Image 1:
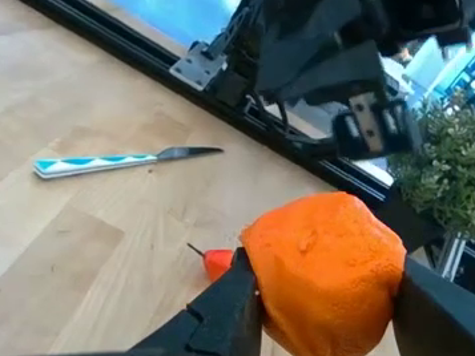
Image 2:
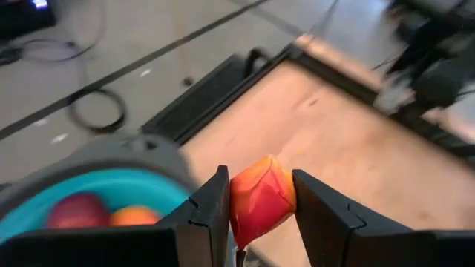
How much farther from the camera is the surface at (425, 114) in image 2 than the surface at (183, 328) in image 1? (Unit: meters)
0.575

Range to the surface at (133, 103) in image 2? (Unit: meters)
1.574

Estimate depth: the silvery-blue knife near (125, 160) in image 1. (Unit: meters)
0.415

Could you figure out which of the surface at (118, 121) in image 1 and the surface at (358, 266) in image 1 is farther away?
surface at (118, 121) in image 1

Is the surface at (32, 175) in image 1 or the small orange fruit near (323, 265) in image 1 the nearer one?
small orange fruit near (323, 265) in image 1

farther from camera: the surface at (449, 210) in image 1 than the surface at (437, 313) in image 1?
Yes.

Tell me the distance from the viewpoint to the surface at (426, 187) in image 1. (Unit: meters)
0.433

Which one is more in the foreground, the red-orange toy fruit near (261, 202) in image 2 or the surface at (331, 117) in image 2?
red-orange toy fruit near (261, 202) in image 2

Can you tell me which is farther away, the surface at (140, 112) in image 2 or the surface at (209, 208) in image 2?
surface at (140, 112) in image 2

